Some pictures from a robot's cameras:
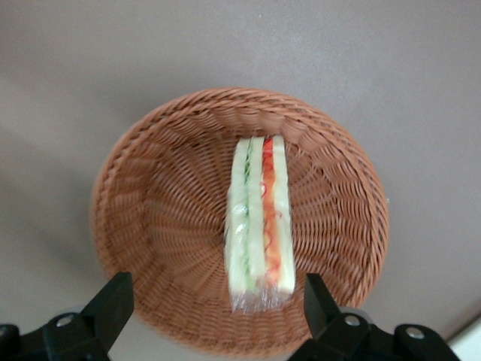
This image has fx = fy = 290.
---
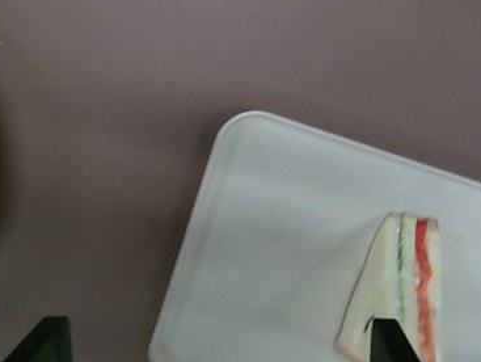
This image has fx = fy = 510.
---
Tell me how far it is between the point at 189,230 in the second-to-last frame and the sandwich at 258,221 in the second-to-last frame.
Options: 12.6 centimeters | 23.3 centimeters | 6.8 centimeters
12.6 centimeters
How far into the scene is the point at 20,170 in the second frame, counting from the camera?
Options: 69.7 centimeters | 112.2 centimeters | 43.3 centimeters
43.3 centimeters
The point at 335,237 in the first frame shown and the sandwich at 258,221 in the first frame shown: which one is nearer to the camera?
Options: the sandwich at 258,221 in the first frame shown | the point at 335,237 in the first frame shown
the sandwich at 258,221 in the first frame shown
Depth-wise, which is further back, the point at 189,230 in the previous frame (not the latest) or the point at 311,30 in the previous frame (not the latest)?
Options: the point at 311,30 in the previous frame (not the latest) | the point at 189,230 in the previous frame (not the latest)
the point at 189,230 in the previous frame (not the latest)
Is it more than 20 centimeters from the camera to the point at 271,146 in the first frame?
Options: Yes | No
Yes
